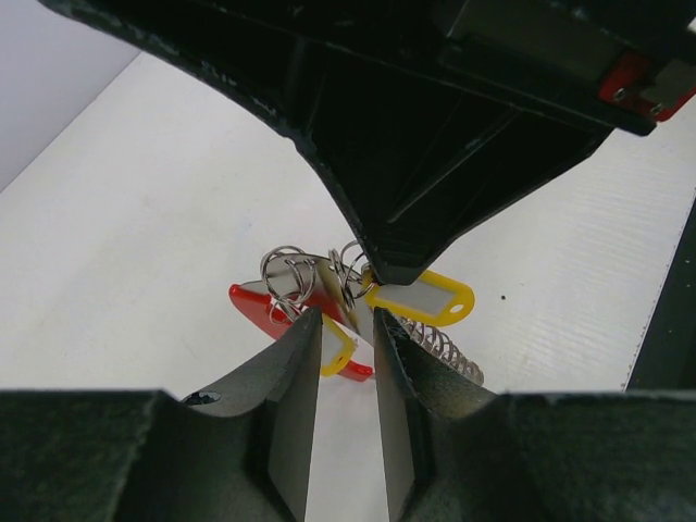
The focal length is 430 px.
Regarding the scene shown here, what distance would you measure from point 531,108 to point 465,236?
0.772ft

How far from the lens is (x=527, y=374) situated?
0.819 feet

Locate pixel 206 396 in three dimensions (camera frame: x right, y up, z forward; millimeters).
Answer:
(-25, -23, 75)

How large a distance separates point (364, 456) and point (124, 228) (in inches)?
13.23

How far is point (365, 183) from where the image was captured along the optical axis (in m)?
0.10

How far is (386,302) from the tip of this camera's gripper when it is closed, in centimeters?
1.8

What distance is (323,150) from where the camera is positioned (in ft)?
0.28

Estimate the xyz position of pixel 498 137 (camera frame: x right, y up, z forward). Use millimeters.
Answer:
(36, 31, 102)

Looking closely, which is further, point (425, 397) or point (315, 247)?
point (315, 247)

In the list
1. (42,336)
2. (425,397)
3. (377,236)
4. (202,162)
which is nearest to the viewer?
(425,397)

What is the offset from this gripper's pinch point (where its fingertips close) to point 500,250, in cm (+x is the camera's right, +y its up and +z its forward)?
(10.6, 2.9, 14.5)

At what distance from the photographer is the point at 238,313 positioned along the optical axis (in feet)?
1.10

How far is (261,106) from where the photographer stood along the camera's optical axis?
0.231ft

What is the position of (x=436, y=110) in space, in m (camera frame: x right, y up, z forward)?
(0.019, 0.034, 0.091)

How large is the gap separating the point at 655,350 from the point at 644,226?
0.08 m

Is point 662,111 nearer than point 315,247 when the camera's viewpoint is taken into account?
Yes

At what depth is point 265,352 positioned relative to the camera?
10.2cm

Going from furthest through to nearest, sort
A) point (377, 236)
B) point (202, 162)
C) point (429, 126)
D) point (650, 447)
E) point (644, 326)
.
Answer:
point (202, 162), point (644, 326), point (377, 236), point (429, 126), point (650, 447)

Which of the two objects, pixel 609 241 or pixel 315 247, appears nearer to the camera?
pixel 609 241

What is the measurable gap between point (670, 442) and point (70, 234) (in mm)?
540

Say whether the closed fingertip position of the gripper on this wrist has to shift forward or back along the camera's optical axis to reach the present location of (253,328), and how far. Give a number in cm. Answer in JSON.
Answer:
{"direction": "forward", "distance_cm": 17.5}

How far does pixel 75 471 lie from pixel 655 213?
1.087 feet

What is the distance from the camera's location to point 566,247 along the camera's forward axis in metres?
0.28

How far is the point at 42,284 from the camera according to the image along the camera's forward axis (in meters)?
0.43

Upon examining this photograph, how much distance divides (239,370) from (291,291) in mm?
79

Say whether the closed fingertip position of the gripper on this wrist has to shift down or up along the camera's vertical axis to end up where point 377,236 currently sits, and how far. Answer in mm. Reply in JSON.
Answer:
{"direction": "up", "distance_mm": 26}

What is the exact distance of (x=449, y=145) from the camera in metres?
0.10
